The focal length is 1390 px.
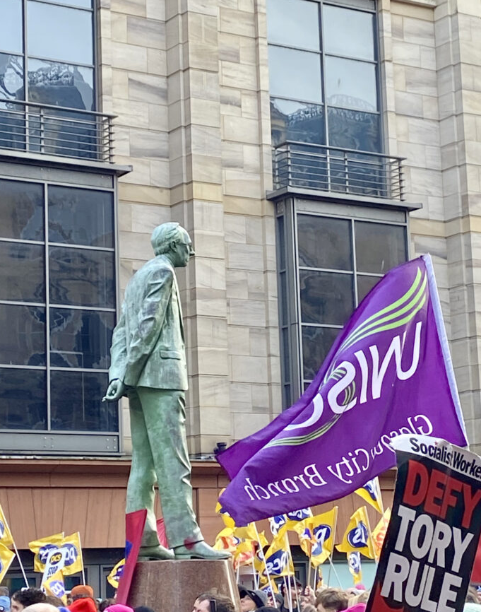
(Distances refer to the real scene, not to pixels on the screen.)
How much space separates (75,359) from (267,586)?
8527 mm

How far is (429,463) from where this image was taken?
4.66 m

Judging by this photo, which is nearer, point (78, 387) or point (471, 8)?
point (78, 387)

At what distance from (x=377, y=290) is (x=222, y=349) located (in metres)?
18.1

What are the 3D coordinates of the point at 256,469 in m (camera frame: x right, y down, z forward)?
(0.10, 1.09, 9.23)

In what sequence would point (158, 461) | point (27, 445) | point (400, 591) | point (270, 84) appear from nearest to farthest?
point (400, 591), point (158, 461), point (27, 445), point (270, 84)

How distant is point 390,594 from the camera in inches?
180

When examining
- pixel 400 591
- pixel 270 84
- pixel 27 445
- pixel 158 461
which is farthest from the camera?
pixel 270 84

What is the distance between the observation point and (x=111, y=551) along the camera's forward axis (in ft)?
85.3

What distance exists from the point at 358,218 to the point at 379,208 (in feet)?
1.94

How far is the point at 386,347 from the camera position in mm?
9513

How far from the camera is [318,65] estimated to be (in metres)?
30.7

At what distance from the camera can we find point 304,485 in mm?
9125

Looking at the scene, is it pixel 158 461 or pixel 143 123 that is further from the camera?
pixel 143 123

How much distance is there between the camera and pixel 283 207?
29.1 meters

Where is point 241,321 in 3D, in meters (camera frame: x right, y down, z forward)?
(0.03, 0.31, 28.65)

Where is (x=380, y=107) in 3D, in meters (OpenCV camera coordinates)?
(3.16, -4.49, 31.38)

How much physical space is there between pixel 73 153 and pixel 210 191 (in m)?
2.86

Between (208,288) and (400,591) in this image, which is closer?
(400,591)

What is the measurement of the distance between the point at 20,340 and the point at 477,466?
21548 mm

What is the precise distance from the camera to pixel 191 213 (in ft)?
91.7

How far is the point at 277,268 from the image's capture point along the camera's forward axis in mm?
29218

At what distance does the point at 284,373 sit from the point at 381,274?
128 inches
